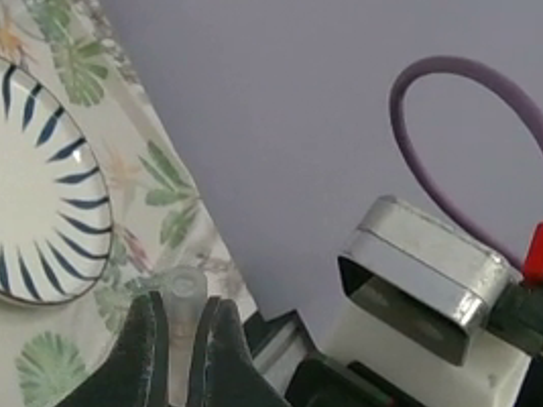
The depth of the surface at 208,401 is 9.2 cm.
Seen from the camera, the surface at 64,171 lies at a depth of 62.9 cm.
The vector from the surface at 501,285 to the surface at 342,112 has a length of 62.5 cm.
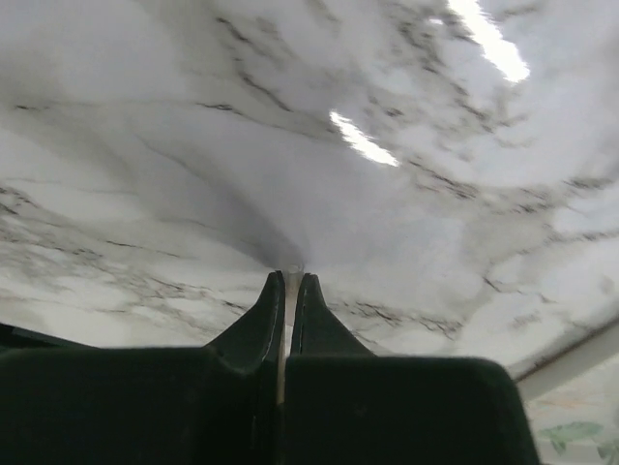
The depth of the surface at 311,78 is 10.4 cm.
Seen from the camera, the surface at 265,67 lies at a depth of 10.1 cm.
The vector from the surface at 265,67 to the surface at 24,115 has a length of 6.8 cm.
